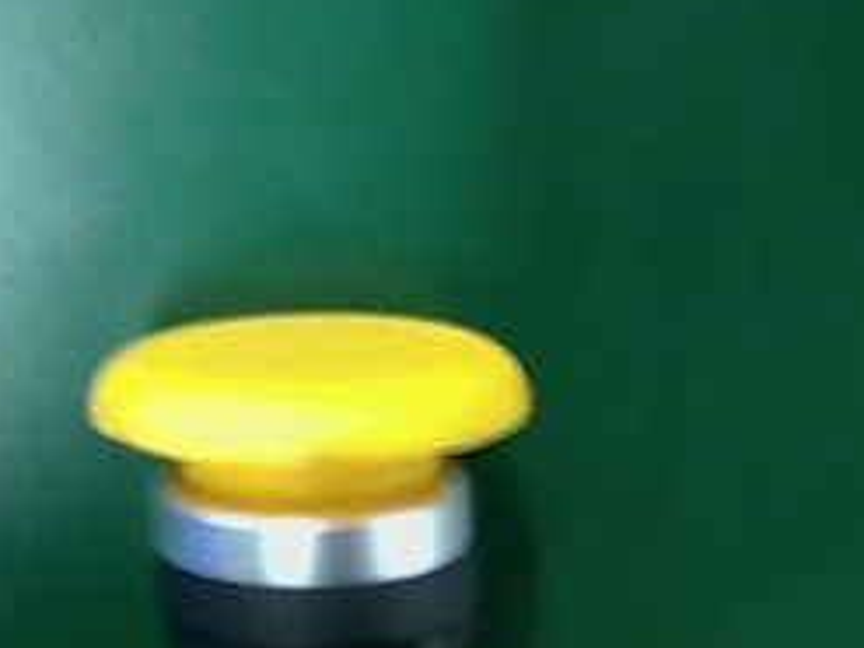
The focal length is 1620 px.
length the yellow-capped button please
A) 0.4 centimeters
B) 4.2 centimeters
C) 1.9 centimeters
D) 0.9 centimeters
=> B
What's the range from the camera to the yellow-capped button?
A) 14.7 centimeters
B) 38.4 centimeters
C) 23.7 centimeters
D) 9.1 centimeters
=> A
